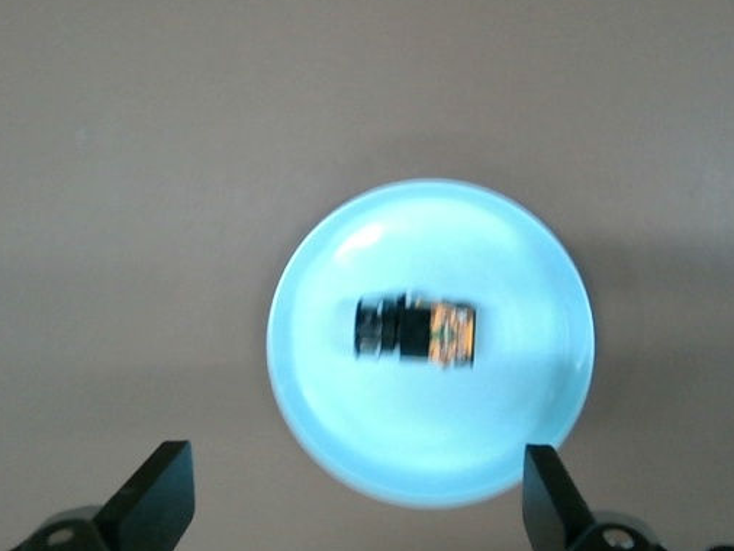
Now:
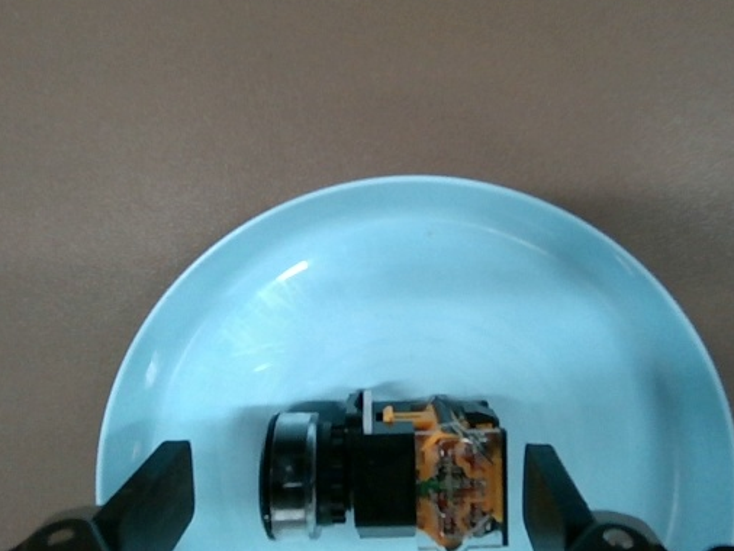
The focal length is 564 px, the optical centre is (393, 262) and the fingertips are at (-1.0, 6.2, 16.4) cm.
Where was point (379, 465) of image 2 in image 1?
[412, 323]
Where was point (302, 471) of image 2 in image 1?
[375, 325]
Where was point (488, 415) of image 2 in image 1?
[468, 304]
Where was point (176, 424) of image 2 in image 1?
[307, 308]
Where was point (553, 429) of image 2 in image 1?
[504, 321]
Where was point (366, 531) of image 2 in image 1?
[404, 357]
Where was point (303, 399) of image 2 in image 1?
[375, 291]
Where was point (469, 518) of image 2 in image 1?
[454, 352]
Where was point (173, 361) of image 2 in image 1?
[304, 276]
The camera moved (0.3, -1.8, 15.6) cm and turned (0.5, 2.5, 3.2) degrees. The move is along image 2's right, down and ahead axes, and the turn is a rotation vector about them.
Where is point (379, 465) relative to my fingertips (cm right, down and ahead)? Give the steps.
Same point in image 1: (412, 323)
Lens distortion: small
Without the rotation = (412, 323) rotated by (-0.5, -2.5, -3.2) degrees = (391, 327)
Parallax in y = 327 − 465 = -138 px
Pixels from centre = 327 − 262 = 65 px
Depth = (focal length × move down − pixels from centre × move ahead) ÷ parallax = (564 × (-1.8) − 65 × 15.6) ÷ (-138) = (-1015.2 − 1014) ÷ (-138) = -2029.2 ÷ (-138) = 14.7 cm
Right of the camera = (x − centre x) × depth ÷ focal length = (379 − 393) × 14.7 ÷ 564 = -0.4 cm
Down from the camera = (y − centre y) × depth ÷ focal length = (465 − 262) × 14.7 ÷ 564 = 5.3 cm
From the fingertips = (right, down, depth) − fingertips = (-0.4, 5.3, 14.7) − (-1.0, 6.2, 16.4) = (0.6, -0.9, -1.7) cm
Between the fingers? maybe
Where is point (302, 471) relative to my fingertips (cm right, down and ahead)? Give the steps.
Same point in image 1: (375, 325)
Lens distortion: small
Without the rotation = (375, 325) rotated by (-0.5, -2.5, -3.2) degrees = (354, 332)
Parallax in y = 332 − 471 = -139 px
Pixels from centre = 332 − 262 = 70 px
Depth = (focal length × move down − pixels from centre × move ahead) ÷ parallax = (564 × (-1.8) − 70 × 15.6) ÷ (-139) = (-1015.2 − 1092) ÷ (-139) = -2107.2 ÷ (-139) = 15.2 cm
Right of the camera = (x − centre x) × depth ÷ focal length = (302 − 393) × 15.2 ÷ 564 = -2.5 cm
Down from the camera = (y − centre y) × depth ÷ focal length = (471 − 262) × 15.2 ÷ 564 = 5.6 cm
From the fingertips = (right, down, depth) − fingertips = (-2.5, 5.6, 15.2) − (-1.0, 6.2, 16.4) = (-1.5, -0.6, -1.2) cm
Between the fingers? yes
